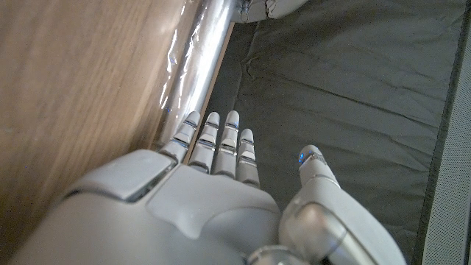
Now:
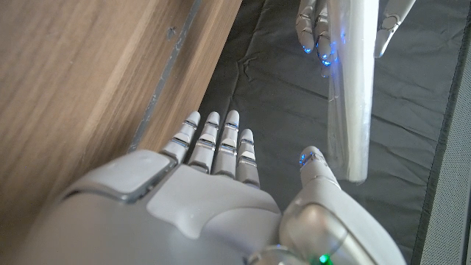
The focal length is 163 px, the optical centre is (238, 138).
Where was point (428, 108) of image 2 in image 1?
[429, 96]
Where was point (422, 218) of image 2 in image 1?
[425, 203]
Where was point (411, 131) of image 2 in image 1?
[412, 119]
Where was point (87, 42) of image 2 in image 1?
[127, 71]
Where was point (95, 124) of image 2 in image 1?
[131, 137]
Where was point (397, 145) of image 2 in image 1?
[399, 134]
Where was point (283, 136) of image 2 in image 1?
[288, 132]
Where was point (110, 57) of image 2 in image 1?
[142, 79]
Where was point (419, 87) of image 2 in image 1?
[420, 75]
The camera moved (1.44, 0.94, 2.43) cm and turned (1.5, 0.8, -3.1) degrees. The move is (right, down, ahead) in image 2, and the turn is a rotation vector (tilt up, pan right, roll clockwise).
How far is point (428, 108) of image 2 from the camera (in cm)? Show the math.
In image 1: (429, 96)
Lens distortion: small
Corrected for the turn = (429, 96) rotated by (-1.5, -0.8, 3.1) degrees = (424, 111)
Parallax in x = 424 - 428 = -4 px, too small to triangulate
Depth by eye ≈ 59.6 cm
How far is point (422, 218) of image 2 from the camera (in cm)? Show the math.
In image 1: (425, 203)
Lens distortion: small, but non-square pixels can throw off triangulation
Depth by eye ≈ 56.8 cm
